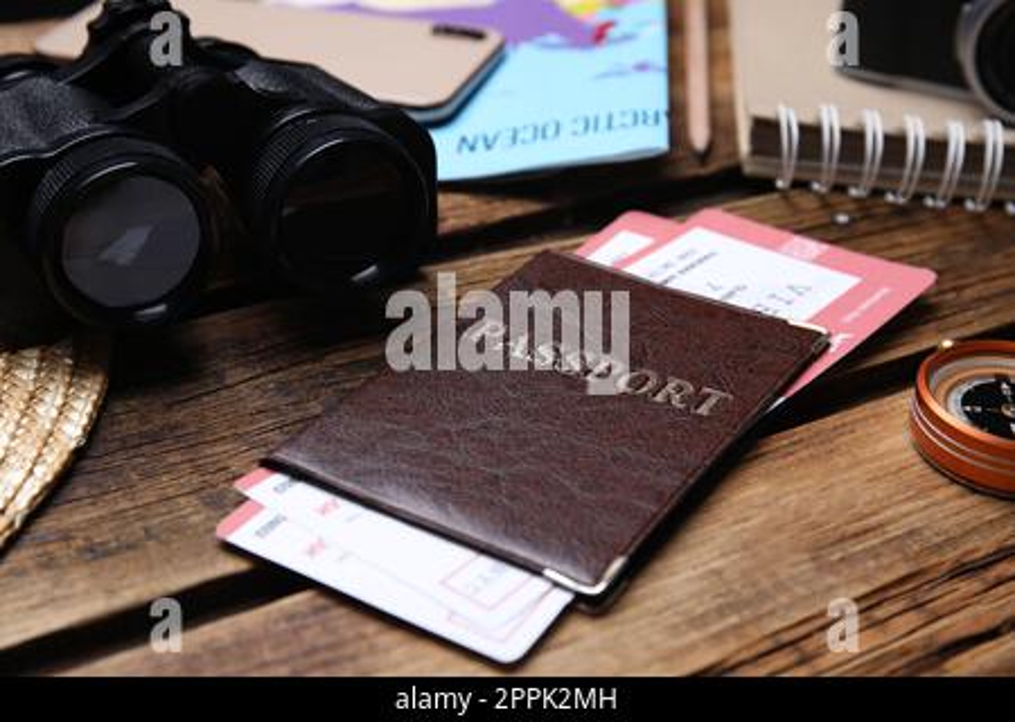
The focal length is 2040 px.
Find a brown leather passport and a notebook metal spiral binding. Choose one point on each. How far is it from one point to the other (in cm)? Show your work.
Brown leather passport: at (558, 429), depth ≈ 59.4 cm
Notebook metal spiral binding: at (910, 159), depth ≈ 73.1 cm
Gap in the image plane ≈ 15.9 cm
Depth gap = 73.1 - 59.4 = 13.7 cm
Distance = sqrt(gap in the image plane^2 + depth gap^2) = sqrt(15.9^2 + 13.7^2) = 21.0 cm
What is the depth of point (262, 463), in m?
0.591
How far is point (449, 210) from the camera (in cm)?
72.9
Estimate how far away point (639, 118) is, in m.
0.760
